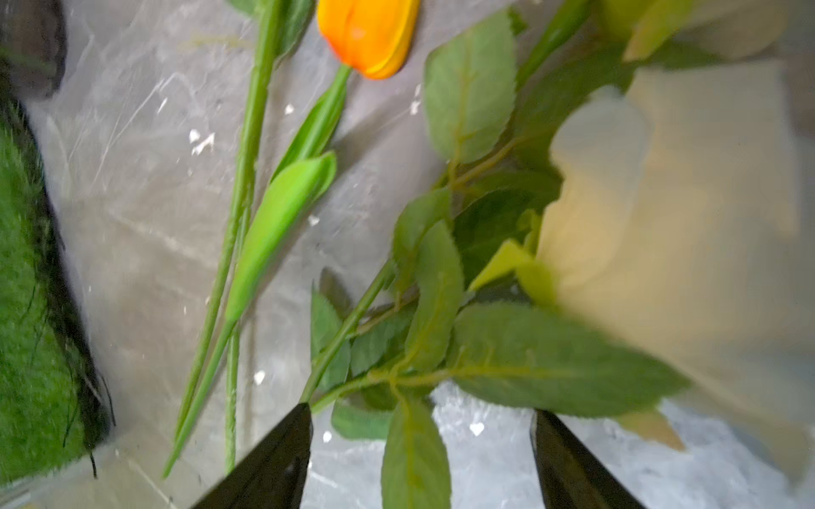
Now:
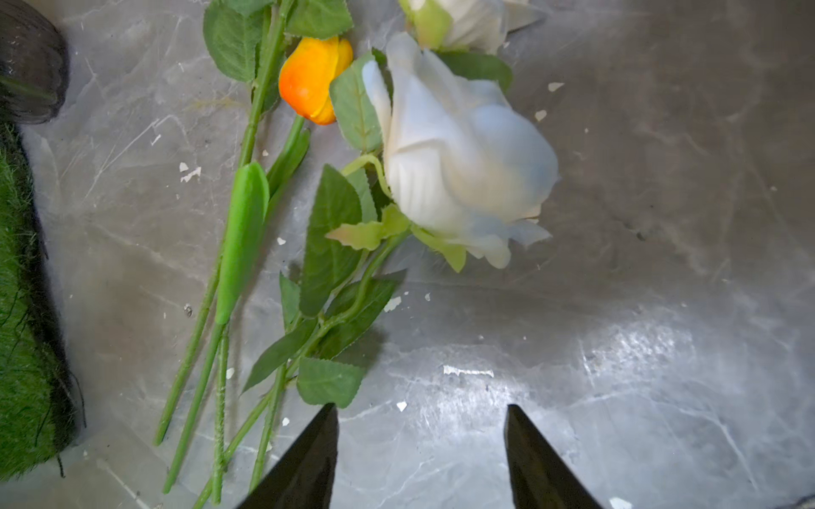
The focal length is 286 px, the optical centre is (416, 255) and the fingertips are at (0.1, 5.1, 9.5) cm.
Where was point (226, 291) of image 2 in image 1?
[251, 283]
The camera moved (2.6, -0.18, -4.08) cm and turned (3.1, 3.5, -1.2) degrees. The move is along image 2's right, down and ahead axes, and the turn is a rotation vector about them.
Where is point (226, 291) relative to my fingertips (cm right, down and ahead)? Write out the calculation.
Same point in image 1: (251, 283)
Lens distortion: small
Without the rotation = (251, 283) rotated by (-3.1, -3.5, 1.2) degrees = (225, 296)
Parallax in y = 296 - 291 = 5 px, too small to triangulate
Depth ≈ 16.9 cm
Right of the camera = (x - centre x) × depth / focal length = (226 - 416) × 16.9 / 286 = -11.2 cm
Down from the camera = (y - centre y) × depth / focal length = (291 - 255) × 16.9 / 286 = 2.1 cm
Offset = (right, down, depth) - fingertips = (-11.2, 2.1, 16.9) - (0.1, 5.1, 9.5) = (-11.3, -3.0, 7.4) cm
Between the fingers? no
